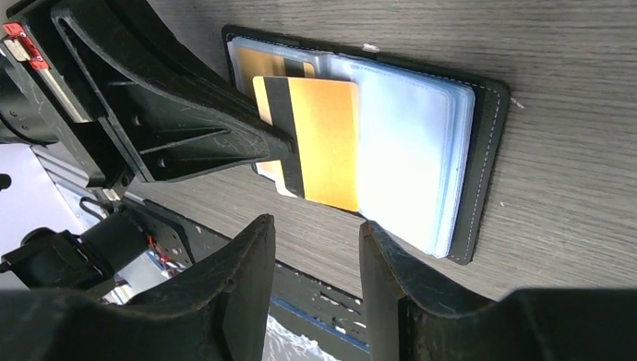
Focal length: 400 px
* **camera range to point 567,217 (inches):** 7
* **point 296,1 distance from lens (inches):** 7
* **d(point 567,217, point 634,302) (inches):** 6
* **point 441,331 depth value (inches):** 2
